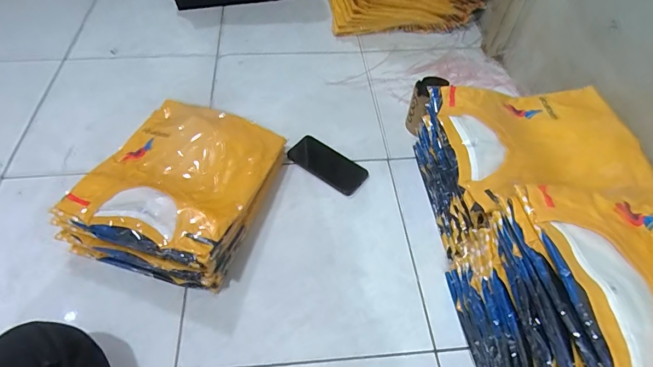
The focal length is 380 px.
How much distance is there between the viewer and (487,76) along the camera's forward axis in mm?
1045

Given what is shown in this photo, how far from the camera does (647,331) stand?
370 millimetres

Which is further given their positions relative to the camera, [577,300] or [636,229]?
[636,229]

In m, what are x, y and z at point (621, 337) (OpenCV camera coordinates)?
(0.278, 0.146, 0.363)

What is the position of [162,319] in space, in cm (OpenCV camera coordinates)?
(-26.7, 22.2, 62.7)

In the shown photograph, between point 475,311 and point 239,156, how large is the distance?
48.1 cm

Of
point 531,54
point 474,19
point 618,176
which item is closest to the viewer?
point 618,176

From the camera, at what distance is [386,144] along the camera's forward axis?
934mm

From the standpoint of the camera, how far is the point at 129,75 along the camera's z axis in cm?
101.6

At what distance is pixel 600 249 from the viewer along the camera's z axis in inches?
16.84

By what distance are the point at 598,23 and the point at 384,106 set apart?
46.7 cm

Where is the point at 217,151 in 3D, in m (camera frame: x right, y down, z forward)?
(-0.206, -0.062, 0.731)

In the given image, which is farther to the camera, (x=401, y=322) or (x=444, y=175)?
(x=444, y=175)

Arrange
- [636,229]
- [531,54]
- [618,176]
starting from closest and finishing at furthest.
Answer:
1. [636,229]
2. [618,176]
3. [531,54]

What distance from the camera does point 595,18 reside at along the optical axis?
30.77 inches

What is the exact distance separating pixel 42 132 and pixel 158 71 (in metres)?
0.315

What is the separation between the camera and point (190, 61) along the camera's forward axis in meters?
1.084

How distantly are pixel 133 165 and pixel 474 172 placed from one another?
59.6 cm

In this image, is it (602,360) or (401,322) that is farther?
(401,322)

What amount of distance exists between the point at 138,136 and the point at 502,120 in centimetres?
69.8

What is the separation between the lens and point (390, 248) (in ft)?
2.387

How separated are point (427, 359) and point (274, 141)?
476mm

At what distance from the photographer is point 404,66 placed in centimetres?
106.3
